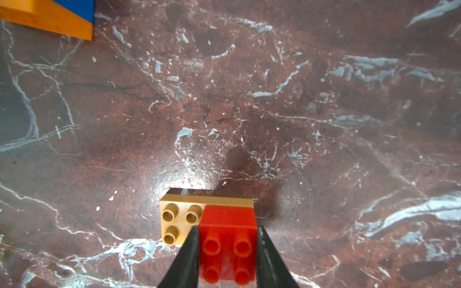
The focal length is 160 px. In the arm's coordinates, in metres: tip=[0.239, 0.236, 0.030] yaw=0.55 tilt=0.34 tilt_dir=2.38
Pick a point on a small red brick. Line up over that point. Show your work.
Small red brick: pixel (228, 239)
Spot straight below the gripper: (227, 233)
Gap right in the picture ≈ 0.001 m
Gap up in the picture ≈ 0.003 m
Picture right, in the arm's axes = (cos(yaw), sin(yaw)) = (cos(0.55), sin(0.55)) = (0.853, 0.523)
Picture up, in the arm's axes = (-sin(yaw), cos(yaw)) = (-0.523, 0.853)
Move = gap right × picture right + gap up × picture up = 0.001 × (0.853, 0.523) + 0.003 × (-0.523, 0.853) = (-0.001, 0.003) m
Target = tip + move = (0.239, 0.236) + (-0.001, 0.003) = (0.238, 0.239) m
Distance to move = √((-0.001)² + 0.003²) = 0.003 m
Lined up before moving (within 0.02 m)? 0.003 < 0.02, so yes
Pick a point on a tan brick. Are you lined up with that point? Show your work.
Tan brick: pixel (174, 219)
Spot straight below the gripper: (227, 233)
Gap right in the picture ≈ -0.038 m
Gap up in the picture ≈ -0.001 m
Picture right, in the arm's axes = (cos(yaw), sin(yaw)) = (cos(0.55), sin(0.55)) = (0.853, 0.523)
Picture up, in the arm's axes = (-sin(yaw), cos(yaw)) = (-0.523, 0.853)
Move = gap right × picture right + gap up × picture up = -0.038 × (0.853, 0.523) + (-0.001) × (-0.523, 0.853) = (-0.032, -0.021) m
Target = tip + move = (0.239, 0.236) + (-0.032, -0.021) = (0.207, 0.215) m
Distance to move = √((-0.032)² + (-0.021)²) = 0.038 m
Lined up (within 0.02 m)? 0.038 ≥ 0.02, so no
